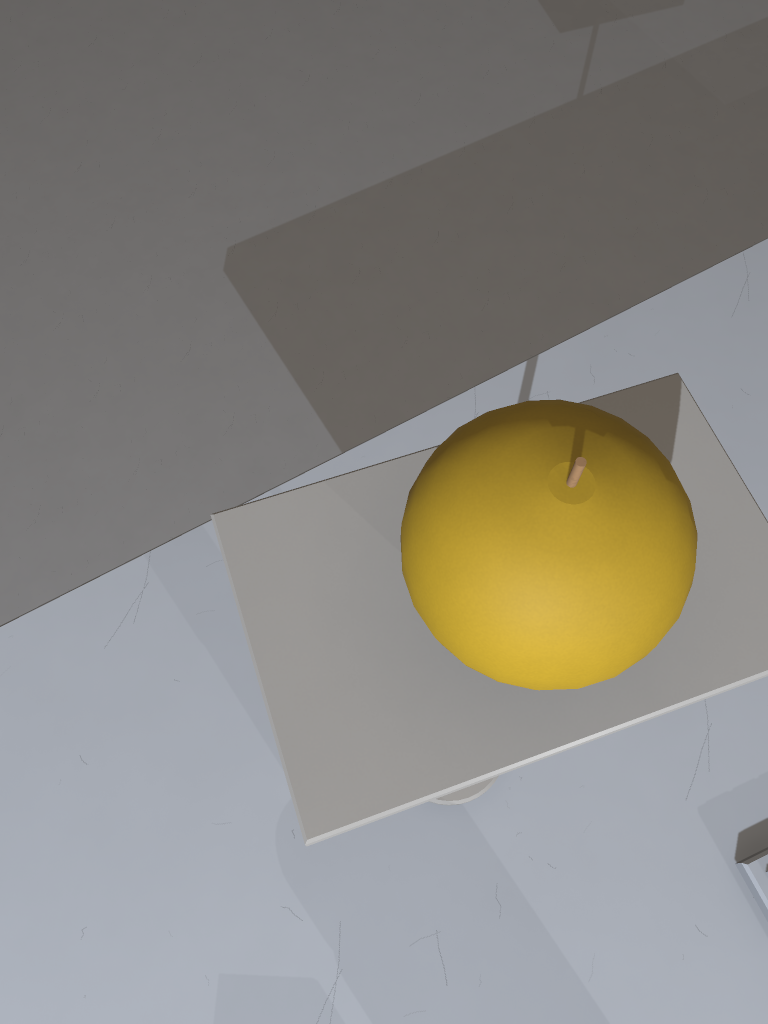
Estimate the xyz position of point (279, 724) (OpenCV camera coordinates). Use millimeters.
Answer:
(-31, 62, 242)

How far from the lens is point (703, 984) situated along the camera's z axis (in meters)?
0.474

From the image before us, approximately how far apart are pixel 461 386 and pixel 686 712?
40.85 inches

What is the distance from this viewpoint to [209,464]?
1440 mm

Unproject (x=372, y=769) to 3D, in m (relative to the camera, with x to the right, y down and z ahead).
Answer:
(-0.003, 0.074, 0.237)

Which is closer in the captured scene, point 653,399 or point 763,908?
point 653,399

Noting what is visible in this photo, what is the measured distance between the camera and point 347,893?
49.3 centimetres

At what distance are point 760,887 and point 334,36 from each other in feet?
6.532

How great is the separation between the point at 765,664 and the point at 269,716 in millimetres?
150

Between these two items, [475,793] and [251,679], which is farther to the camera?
[251,679]

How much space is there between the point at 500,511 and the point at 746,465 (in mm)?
491

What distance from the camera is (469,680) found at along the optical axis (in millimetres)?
248

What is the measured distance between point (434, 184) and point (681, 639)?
1.642 meters

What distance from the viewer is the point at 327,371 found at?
1.525m

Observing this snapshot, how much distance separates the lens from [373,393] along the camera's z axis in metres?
1.505

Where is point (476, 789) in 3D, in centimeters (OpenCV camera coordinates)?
(5.7, 17.1, 51.2)

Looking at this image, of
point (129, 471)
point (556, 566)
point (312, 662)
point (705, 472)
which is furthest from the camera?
point (129, 471)

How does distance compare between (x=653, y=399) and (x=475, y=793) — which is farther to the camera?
(x=475, y=793)

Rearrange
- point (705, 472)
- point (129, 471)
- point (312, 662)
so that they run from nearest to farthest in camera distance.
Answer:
point (312, 662) → point (705, 472) → point (129, 471)

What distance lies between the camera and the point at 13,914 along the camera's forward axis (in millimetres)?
488

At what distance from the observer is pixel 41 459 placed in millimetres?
1442

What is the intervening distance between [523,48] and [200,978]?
6.603 ft

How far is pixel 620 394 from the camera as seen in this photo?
0.292m
